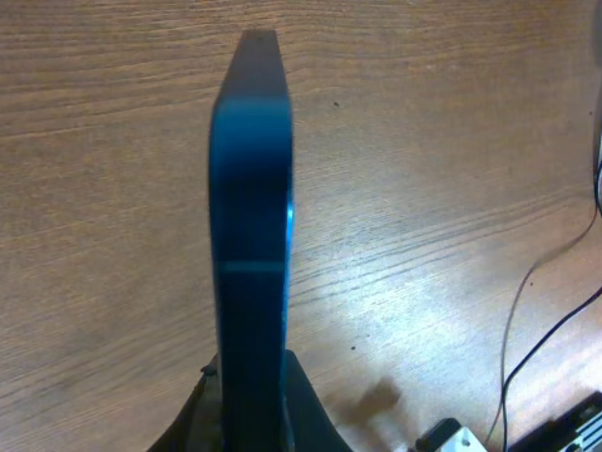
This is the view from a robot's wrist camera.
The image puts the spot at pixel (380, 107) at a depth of 33.0 centimeters.
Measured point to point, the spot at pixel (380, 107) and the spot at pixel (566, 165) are 27.2 centimeters apart.
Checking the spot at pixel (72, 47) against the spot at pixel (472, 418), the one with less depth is the spot at pixel (72, 47).
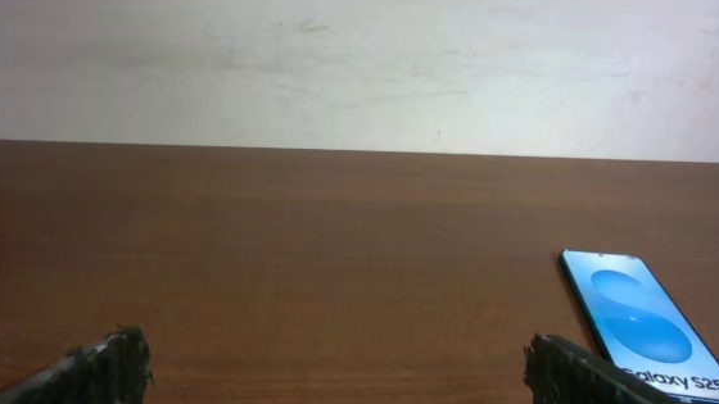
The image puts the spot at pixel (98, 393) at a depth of 7.7 centimeters.
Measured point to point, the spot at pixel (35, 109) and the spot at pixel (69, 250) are 33.3 centimeters apart.
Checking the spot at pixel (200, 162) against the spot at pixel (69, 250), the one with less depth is the spot at pixel (69, 250).
